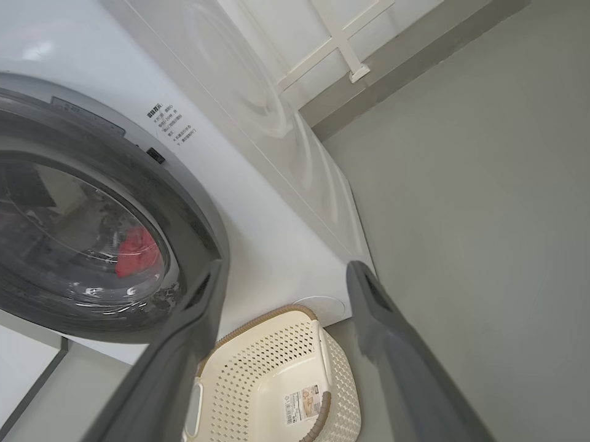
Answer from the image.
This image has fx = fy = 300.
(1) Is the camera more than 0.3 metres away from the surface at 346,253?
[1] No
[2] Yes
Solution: [2] Yes
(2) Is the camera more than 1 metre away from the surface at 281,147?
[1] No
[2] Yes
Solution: [1] No
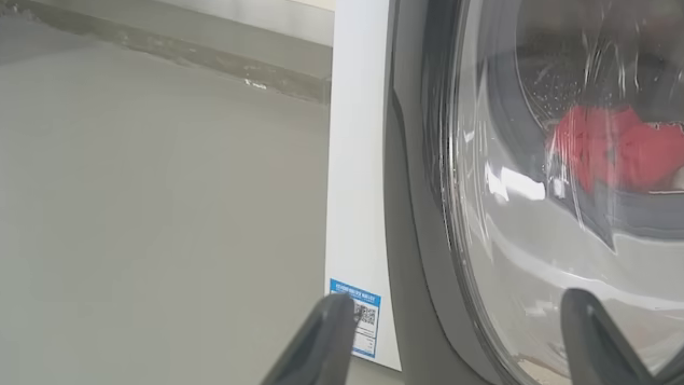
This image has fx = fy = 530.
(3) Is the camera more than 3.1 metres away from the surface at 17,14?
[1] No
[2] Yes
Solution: [1] No
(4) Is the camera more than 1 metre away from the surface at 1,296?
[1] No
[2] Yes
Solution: [1] No
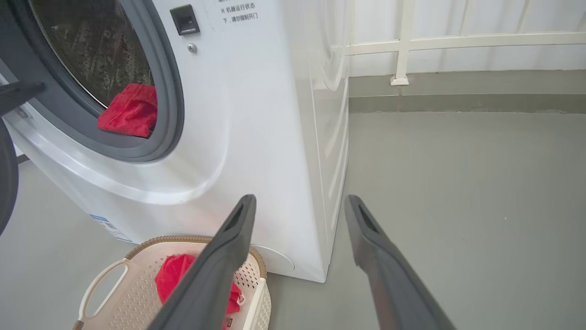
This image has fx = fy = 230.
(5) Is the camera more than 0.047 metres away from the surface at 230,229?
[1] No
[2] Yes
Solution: [2] Yes
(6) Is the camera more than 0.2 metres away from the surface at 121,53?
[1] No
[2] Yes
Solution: [2] Yes
